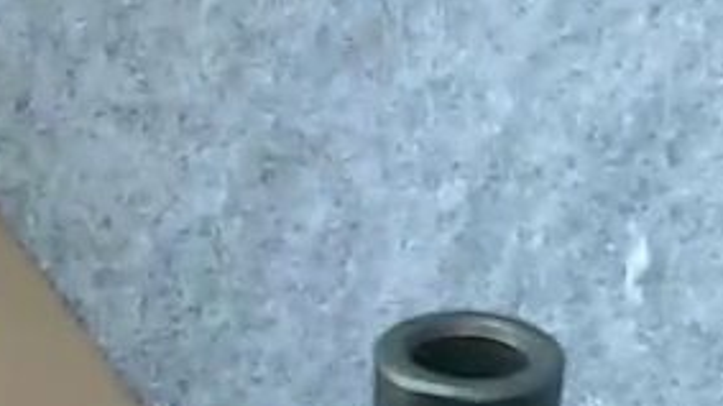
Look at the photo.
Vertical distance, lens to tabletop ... 16.7 cm
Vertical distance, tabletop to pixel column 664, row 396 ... 0.0 cm
